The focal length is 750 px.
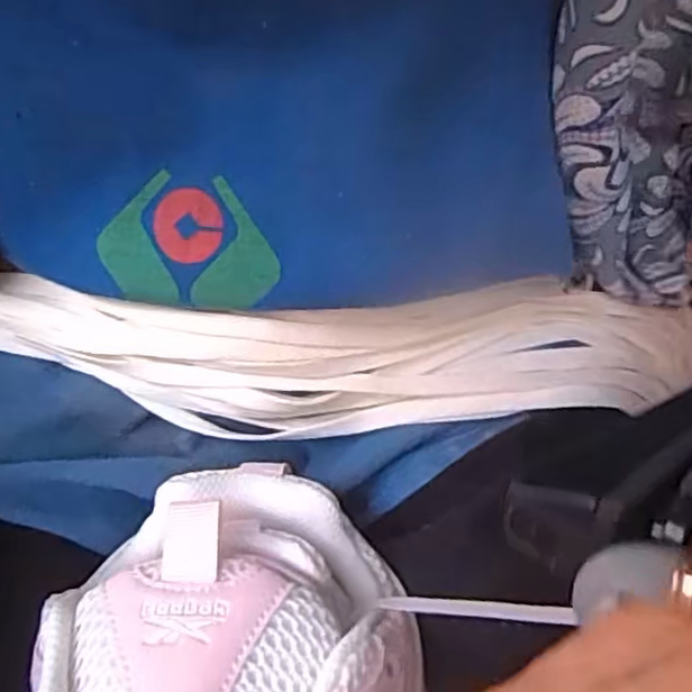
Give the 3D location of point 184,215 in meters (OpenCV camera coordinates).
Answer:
(-0.057, -0.046, 0.258)

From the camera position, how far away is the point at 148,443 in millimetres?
305

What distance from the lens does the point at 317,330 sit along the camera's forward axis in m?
0.284

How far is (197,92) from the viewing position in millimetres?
227

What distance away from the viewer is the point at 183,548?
0.207 metres

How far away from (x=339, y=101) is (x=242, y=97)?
3.0cm

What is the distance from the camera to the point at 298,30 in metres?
0.210

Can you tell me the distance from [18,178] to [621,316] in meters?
0.229

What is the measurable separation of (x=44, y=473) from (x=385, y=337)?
0.452 feet

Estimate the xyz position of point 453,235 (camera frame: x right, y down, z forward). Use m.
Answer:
(0.033, -0.036, 0.246)

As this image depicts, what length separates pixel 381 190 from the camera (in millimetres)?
240

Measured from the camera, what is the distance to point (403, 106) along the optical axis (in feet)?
0.737

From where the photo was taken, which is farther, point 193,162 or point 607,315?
point 607,315

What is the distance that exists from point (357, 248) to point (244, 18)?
80mm

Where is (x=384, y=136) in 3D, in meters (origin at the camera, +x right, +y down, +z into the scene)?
(0.010, -0.063, 0.230)

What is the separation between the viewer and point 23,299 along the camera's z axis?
0.977ft

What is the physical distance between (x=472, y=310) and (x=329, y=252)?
72 mm

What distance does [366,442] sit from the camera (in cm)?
30.3

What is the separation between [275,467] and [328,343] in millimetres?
52
